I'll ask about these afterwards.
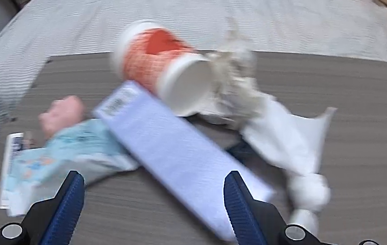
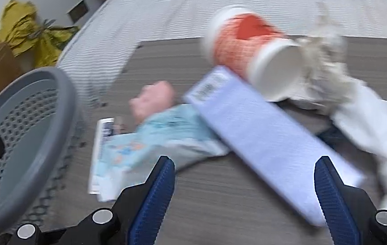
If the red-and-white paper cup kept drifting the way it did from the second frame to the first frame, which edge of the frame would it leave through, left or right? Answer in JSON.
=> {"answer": "left"}
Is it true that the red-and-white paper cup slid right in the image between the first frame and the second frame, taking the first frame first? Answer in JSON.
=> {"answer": "yes"}
